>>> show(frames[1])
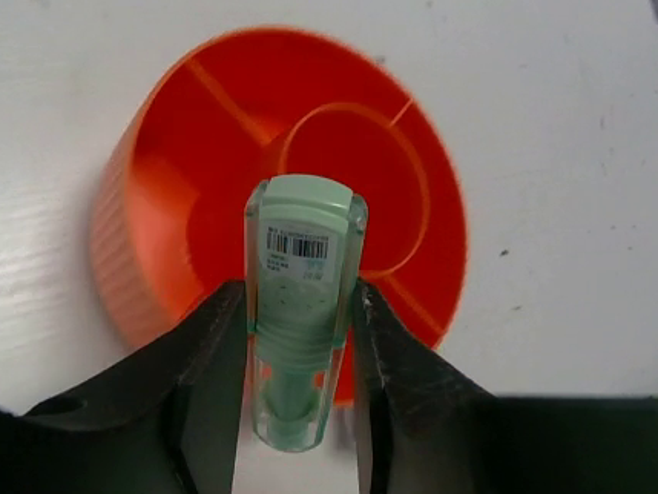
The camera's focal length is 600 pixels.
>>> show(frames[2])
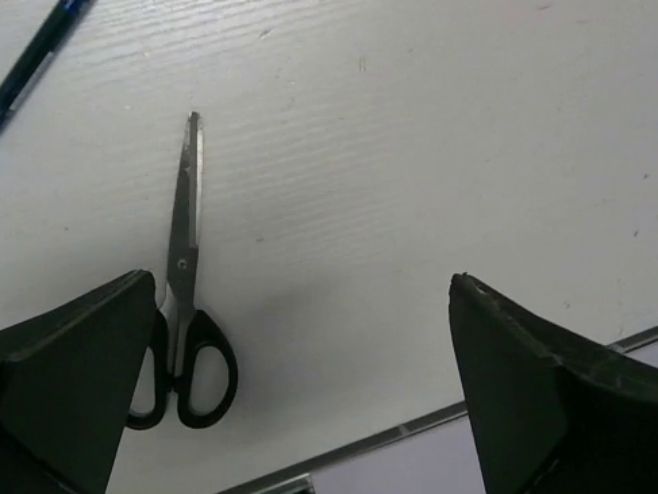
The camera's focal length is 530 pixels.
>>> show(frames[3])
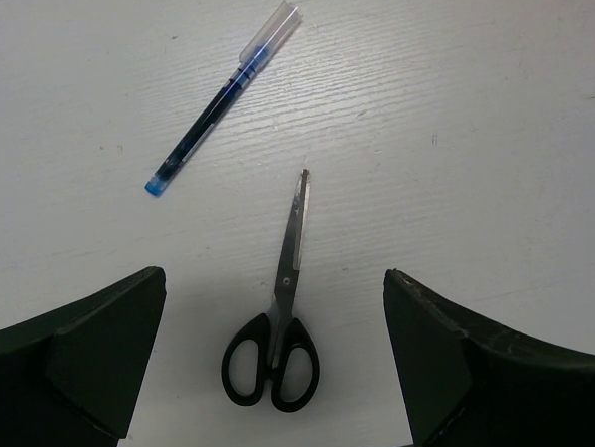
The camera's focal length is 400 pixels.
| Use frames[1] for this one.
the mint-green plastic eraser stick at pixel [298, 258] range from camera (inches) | 5.3 |
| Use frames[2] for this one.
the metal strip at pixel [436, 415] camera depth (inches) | 12.6 |
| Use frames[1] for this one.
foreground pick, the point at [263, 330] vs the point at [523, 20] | point at [263, 330] |
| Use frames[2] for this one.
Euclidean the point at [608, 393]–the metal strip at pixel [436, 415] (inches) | 10.5 |
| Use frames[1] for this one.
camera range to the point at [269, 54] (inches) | 10.1 |
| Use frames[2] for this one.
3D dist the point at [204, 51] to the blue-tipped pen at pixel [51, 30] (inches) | 2.5 |
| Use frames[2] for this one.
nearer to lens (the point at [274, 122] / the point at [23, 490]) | point at [23, 490] |
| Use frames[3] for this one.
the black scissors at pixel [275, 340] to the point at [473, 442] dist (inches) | 7.4 |
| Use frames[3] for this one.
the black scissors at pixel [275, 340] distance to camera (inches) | 10.1 |
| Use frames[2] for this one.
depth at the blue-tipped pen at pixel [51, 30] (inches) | 8.5 |
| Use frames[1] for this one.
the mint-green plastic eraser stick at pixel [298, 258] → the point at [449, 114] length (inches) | 12.2 |
